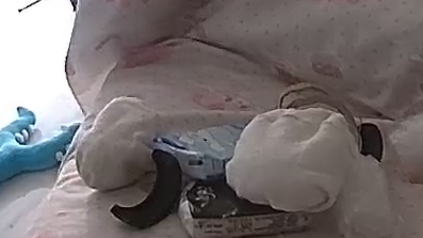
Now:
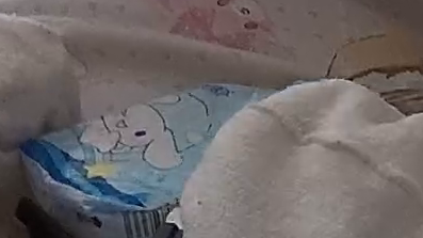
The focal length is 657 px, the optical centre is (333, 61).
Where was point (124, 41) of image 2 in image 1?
[181, 116]
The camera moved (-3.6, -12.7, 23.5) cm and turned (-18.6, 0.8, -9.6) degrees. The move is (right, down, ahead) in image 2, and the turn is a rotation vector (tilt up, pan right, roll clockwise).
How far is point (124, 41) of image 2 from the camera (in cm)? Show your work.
In image 1: (181, 116)
Lens distortion: too large to triangulate
Depth ≈ 23.2 cm
